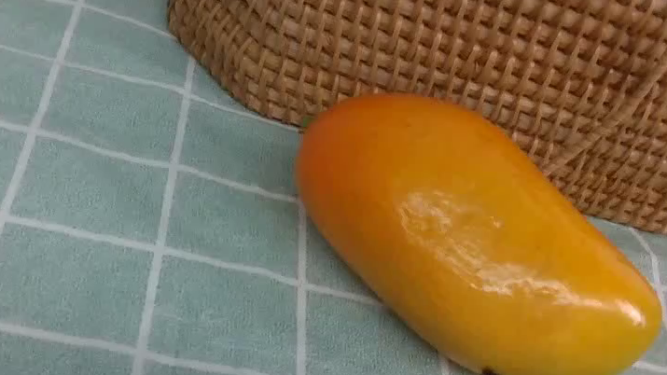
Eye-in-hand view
the basket at <500, 28> camera distance: 28.6 centimeters
spatial distance the basket at <500, 28> to the spot at <107, 110>: 14.7 centimeters
line length the spot at <462, 351> to the spot at <507, 215>: 4.4 centimeters
the spot at <500, 371> → the spot at <512, 1> length: 11.7 centimeters
farther from camera (the spot at <512, 1> vs the spot at <107, 110>): The spot at <107, 110>
the spot at <507, 215> range from camera: 26.1 centimeters
